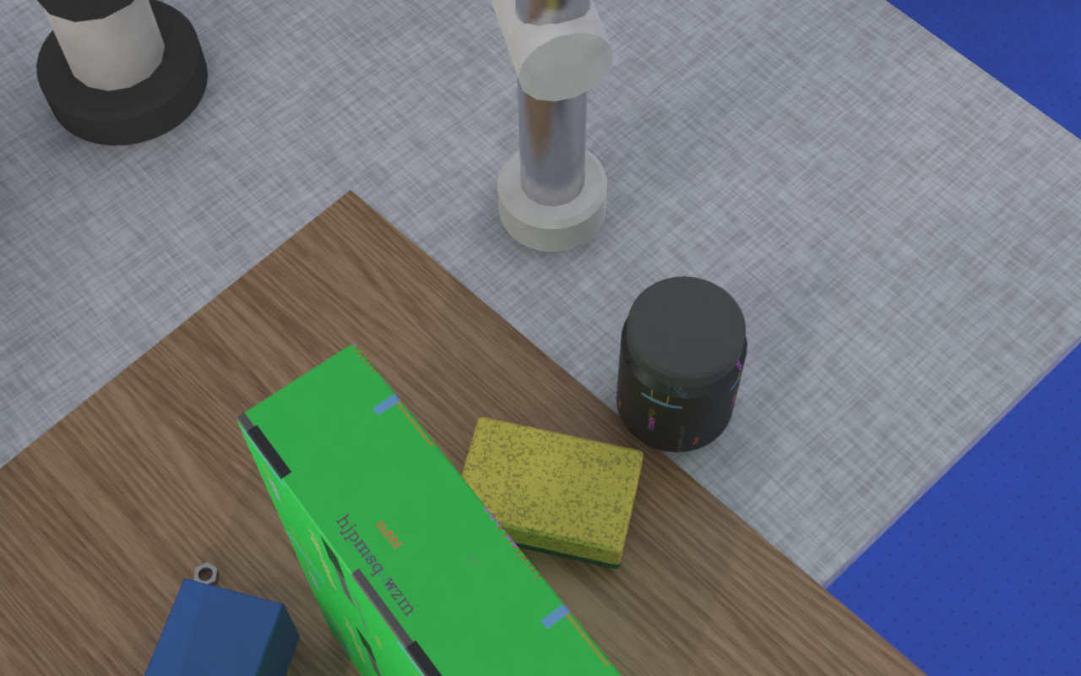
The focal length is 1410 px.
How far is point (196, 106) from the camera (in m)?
1.001
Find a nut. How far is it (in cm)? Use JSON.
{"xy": [205, 569], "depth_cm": 82.9}
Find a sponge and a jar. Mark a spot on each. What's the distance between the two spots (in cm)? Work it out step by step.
Sponge: at (555, 489), depth ≈ 82.4 cm
Jar: at (681, 363), depth ≈ 78.7 cm
Difference in the image plane ≈ 10.2 cm
Depth difference = 82.4 − 78.7 = 3.7 cm
Total distance = √(difference in the image plane² + depth difference²) = √(10.2² + 3.7²) = 10.9 cm
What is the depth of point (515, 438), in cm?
84.0
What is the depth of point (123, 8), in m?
0.918
